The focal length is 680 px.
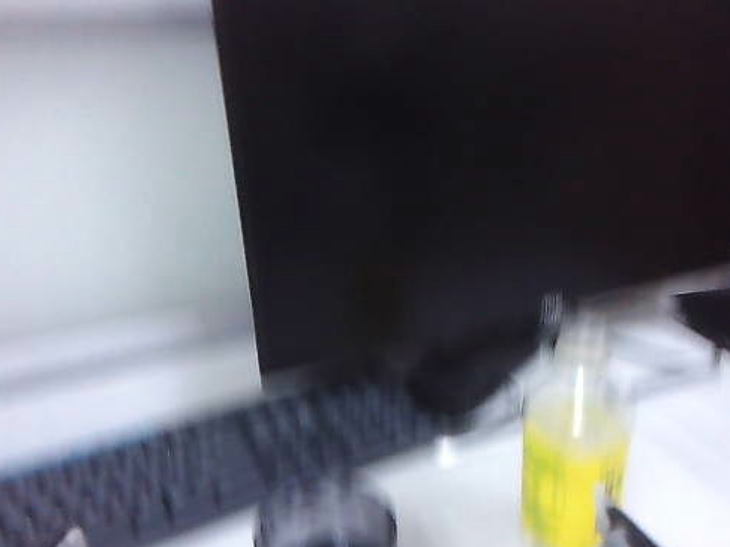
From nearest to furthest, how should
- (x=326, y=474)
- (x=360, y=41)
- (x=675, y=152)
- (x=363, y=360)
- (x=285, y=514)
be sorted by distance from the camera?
(x=285, y=514)
(x=360, y=41)
(x=326, y=474)
(x=363, y=360)
(x=675, y=152)

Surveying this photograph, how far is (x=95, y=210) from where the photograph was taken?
558 millimetres

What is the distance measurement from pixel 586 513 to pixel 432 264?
0.22 meters

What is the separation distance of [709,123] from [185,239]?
48.5cm

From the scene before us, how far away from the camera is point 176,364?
0.61 metres

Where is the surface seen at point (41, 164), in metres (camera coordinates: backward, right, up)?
(-0.531, -0.244, 0.083)

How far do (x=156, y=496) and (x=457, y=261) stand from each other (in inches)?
11.57

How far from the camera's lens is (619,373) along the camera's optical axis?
681mm

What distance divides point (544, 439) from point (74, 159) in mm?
404

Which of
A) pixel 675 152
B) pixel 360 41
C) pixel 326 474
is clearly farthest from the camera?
pixel 675 152

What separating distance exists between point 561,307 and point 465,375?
11.0 centimetres

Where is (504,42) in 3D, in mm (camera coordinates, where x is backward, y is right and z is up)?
(-512, 106, 176)

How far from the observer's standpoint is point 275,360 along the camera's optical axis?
538 mm

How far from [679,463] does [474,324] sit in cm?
20.3

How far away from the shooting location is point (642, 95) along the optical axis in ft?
1.89

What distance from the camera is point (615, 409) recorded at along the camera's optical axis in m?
0.41

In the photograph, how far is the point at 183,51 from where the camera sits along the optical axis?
1.770 ft

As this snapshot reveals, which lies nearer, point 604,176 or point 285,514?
point 285,514

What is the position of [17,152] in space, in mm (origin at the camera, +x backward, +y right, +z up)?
(-523, -257, 90)

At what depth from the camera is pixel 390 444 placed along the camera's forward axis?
0.55 meters

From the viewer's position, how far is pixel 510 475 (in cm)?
55.0

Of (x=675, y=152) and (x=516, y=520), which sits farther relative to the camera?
(x=675, y=152)
